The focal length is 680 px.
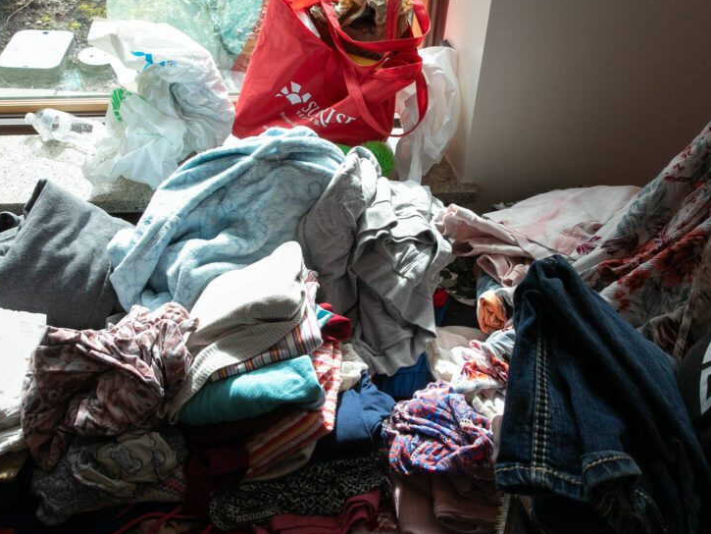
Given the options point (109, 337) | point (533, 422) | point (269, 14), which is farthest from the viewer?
point (269, 14)

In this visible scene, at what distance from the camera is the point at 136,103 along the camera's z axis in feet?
4.66

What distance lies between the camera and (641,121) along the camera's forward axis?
60.6 inches

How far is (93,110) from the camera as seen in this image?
5.52ft

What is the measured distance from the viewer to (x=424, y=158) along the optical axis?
1554 millimetres

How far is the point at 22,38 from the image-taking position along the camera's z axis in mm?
1611

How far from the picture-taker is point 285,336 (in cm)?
103

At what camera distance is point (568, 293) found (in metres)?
0.77

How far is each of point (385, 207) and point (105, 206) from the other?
0.62 m

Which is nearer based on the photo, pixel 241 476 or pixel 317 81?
pixel 241 476

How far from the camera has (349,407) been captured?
1.06m

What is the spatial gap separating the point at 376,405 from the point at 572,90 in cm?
84

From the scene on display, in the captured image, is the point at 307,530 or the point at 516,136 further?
the point at 516,136

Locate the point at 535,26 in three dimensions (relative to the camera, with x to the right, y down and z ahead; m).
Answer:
(0.37, -0.49, 1.39)

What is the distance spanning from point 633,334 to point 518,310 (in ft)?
0.44

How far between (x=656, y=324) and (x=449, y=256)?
0.37 meters

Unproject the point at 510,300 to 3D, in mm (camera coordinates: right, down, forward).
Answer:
(269, 59, 1200)

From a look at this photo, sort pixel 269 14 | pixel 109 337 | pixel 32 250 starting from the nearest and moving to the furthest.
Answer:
pixel 109 337
pixel 32 250
pixel 269 14

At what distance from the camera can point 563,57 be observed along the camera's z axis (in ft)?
4.71

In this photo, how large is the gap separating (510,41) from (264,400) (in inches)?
35.5

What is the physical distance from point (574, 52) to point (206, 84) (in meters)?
0.77

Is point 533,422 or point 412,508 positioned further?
point 412,508

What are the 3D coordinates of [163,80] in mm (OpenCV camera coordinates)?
(-396, -383, 1391)
